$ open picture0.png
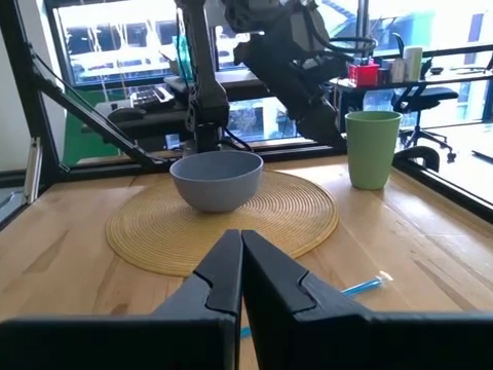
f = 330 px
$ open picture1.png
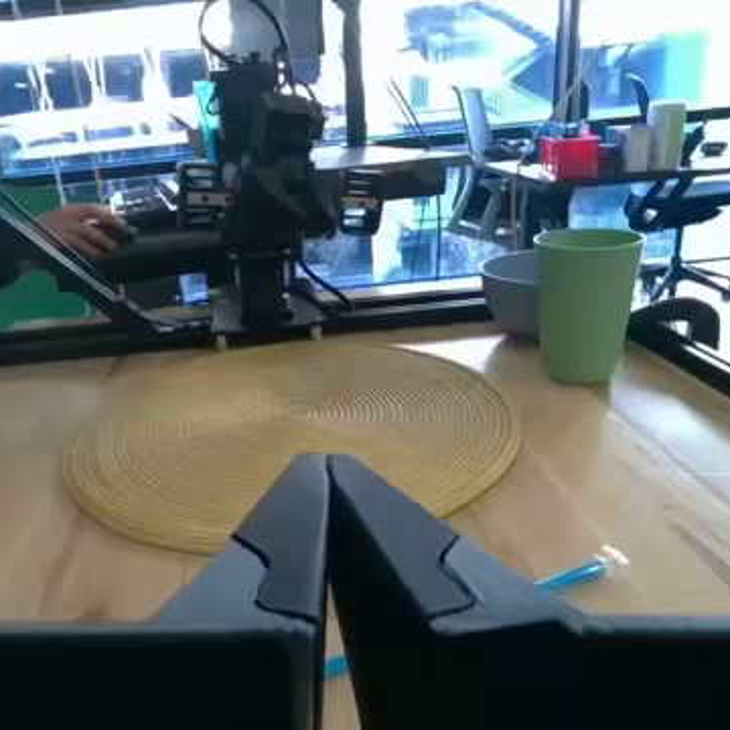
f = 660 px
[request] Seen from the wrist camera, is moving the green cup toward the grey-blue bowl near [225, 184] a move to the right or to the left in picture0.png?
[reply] left
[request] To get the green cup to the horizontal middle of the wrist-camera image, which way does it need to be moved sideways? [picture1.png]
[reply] left
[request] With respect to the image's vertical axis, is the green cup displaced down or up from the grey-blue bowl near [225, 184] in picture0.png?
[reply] up
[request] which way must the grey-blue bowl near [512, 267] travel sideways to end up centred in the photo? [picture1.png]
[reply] left
